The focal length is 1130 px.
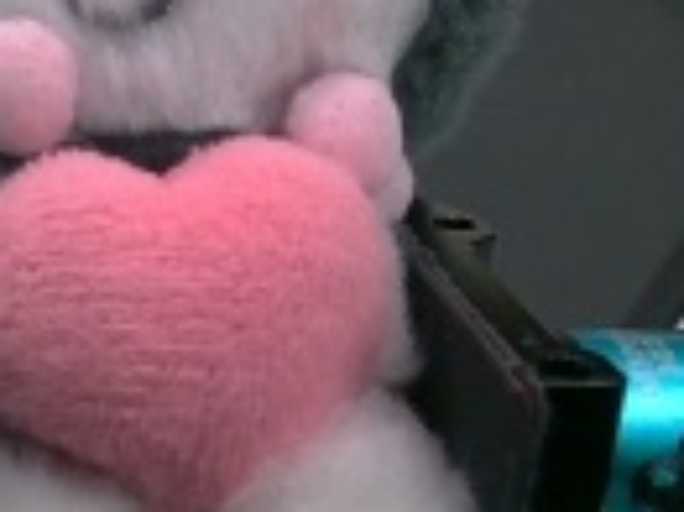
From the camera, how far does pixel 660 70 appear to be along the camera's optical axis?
1.255 feet

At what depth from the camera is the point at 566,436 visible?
0.080 metres

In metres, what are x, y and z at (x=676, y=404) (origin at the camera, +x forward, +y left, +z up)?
(0.090, -0.023, -0.011)

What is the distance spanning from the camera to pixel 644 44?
387 millimetres

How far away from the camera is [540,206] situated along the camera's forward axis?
0.353 m

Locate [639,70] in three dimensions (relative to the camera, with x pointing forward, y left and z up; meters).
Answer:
(0.382, -0.088, 0.058)

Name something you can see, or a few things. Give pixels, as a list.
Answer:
- plush toy (164, 201)

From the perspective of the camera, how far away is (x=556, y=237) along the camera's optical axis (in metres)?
0.348

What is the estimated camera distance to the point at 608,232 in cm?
35.1

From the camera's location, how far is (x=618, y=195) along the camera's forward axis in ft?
1.176

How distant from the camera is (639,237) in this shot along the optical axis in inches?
13.84
